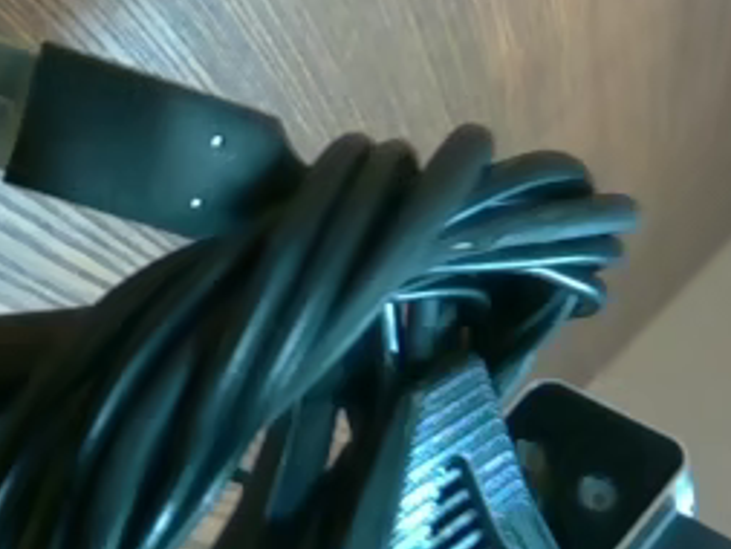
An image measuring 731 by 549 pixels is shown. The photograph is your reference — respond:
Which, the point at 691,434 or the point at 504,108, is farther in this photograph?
the point at 691,434

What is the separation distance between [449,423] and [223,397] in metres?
0.050

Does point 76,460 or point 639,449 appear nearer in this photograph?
point 76,460

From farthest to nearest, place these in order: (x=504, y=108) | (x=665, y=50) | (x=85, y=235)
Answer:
(x=665, y=50), (x=504, y=108), (x=85, y=235)

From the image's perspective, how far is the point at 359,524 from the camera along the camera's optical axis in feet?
0.435

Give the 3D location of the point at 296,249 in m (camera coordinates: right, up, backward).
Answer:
(-0.008, 0.003, -0.100)

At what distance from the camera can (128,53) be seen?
0.226 metres

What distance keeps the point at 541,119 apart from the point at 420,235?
329mm

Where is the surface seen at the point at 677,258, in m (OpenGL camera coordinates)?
(0.236, 0.012, -0.768)

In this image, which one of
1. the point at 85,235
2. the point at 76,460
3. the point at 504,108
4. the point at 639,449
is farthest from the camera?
the point at 504,108

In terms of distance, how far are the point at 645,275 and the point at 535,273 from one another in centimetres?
63.4

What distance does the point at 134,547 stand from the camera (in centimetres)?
9.5

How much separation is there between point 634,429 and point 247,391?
15.5 centimetres

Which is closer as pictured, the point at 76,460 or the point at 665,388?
the point at 76,460

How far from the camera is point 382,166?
0.354 feet

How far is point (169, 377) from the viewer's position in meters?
0.094

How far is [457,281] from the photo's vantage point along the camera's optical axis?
5.08 inches

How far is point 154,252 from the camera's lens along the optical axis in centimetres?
28.6

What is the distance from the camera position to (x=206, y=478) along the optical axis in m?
0.096

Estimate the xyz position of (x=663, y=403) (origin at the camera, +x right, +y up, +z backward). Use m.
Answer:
(0.246, -0.109, -0.836)

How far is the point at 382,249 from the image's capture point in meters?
0.106

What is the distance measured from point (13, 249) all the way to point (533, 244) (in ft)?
0.533

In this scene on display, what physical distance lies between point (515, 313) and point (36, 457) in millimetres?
72
